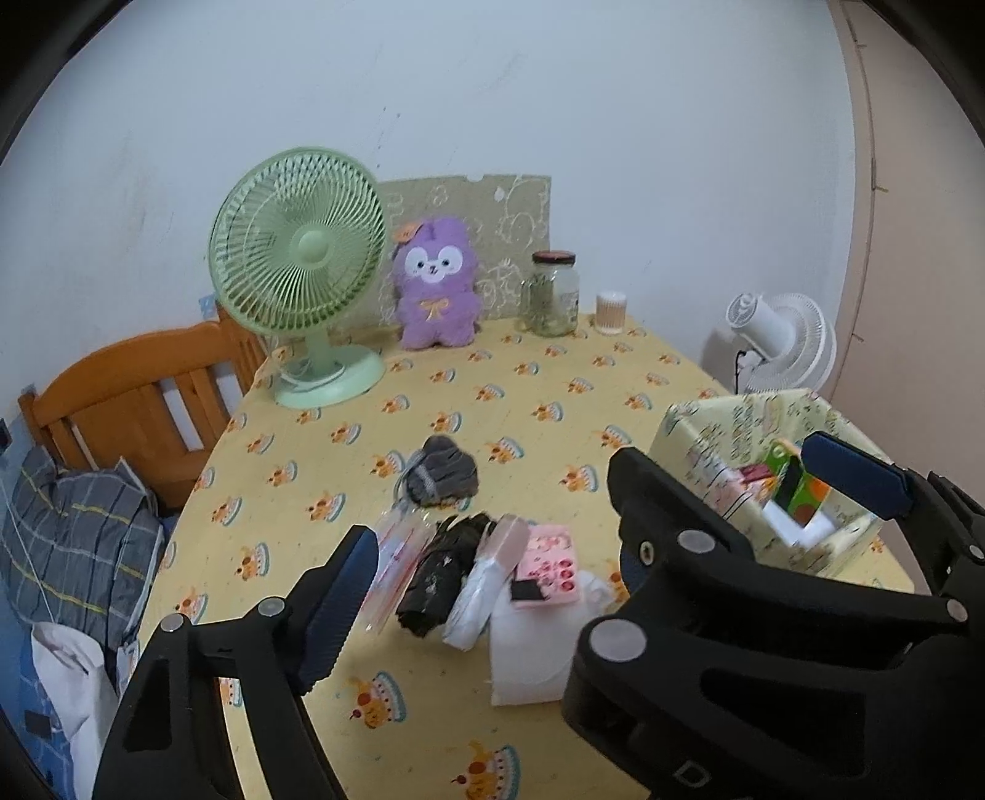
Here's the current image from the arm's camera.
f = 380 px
- If you cut out the white floor fan near x=778, y=345 and the purple plush and pasted them in a row reversing their left-to-right order, which would be leftmost, the purple plush or the white floor fan near x=778, y=345?
- the white floor fan
- In a per-half count of items, which half's total, right or left, does the green desk fan near x=302, y=271 not add to?
- right
- After exchanging the positions of the green desk fan near x=302, y=271 and the white soft pack, would the camera see the white soft pack as the more distant of the two?
- yes
- Is the white floor fan near x=778, y=345 closest to the left or right edge of the photo?
- right
- To make the green desk fan near x=302, y=271 as far from the camera as the white floor fan near x=778, y=345, which way would the green desk fan near x=302, y=271 need to move, toward the camera or away from the camera?
- away from the camera
